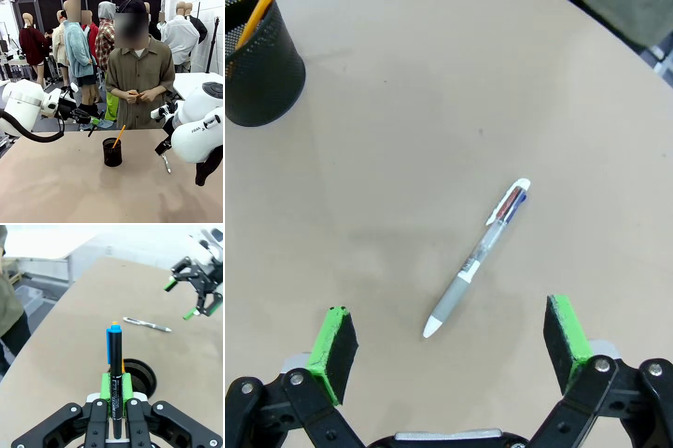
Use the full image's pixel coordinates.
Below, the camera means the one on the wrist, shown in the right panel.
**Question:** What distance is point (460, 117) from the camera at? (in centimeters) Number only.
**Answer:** 26.2

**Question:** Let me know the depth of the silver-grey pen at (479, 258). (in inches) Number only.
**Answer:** 9.6

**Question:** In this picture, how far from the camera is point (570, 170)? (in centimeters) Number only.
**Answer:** 27.1

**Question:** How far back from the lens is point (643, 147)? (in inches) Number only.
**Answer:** 11.3

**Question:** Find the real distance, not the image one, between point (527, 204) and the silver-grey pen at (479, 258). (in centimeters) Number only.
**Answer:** 5.9

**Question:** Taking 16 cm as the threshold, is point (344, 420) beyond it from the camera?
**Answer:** no

